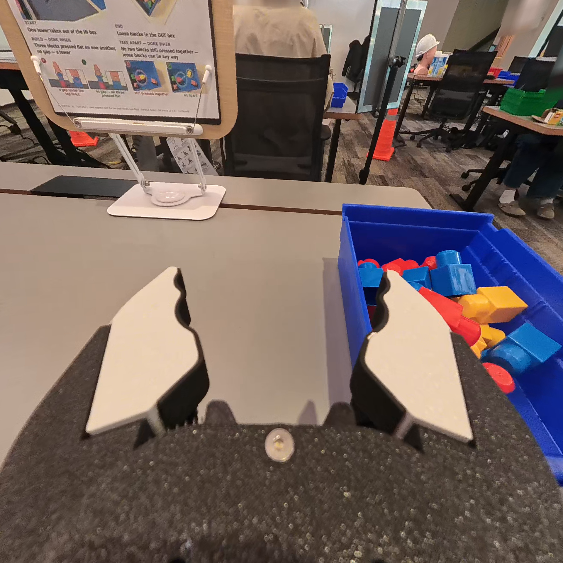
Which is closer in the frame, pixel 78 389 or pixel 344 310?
pixel 78 389

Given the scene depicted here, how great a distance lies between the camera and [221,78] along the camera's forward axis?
37.3 cm

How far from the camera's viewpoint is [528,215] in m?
2.113

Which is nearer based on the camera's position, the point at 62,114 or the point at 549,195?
the point at 62,114

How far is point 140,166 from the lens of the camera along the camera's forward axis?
2.100 m

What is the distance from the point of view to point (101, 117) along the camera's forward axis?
406mm

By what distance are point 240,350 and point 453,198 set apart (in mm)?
2755

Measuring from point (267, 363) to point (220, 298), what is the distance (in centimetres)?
12.1

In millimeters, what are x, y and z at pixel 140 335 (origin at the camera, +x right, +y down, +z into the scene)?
(-47, 18, 79)

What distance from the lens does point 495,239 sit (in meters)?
0.319

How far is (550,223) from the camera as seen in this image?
2033 mm

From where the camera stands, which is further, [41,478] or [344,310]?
[344,310]

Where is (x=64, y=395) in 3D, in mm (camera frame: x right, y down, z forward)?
(-56, 29, 61)

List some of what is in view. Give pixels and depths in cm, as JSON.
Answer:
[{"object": "black chair", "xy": [274, 122], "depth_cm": 107.6}, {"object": "table", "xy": [182, 259], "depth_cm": 40.0}]

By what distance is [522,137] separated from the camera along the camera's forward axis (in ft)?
5.789

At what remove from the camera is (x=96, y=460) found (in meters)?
0.049

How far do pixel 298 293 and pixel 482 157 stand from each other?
431.9 centimetres

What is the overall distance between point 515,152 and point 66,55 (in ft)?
9.230
